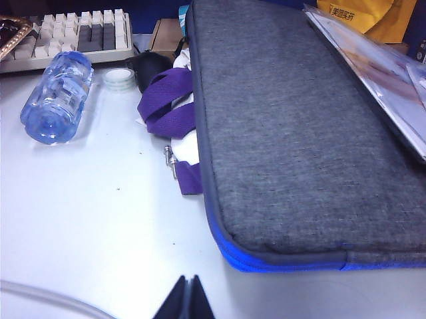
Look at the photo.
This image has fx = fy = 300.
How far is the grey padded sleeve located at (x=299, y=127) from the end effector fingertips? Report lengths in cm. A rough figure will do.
~19 cm
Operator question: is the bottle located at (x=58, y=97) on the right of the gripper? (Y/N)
N
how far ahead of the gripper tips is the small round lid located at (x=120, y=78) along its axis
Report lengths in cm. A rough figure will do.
~37 cm
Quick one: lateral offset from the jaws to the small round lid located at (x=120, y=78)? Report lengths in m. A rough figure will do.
0.14 m to the left
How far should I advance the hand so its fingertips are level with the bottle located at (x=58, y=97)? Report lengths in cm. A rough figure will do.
~25 cm
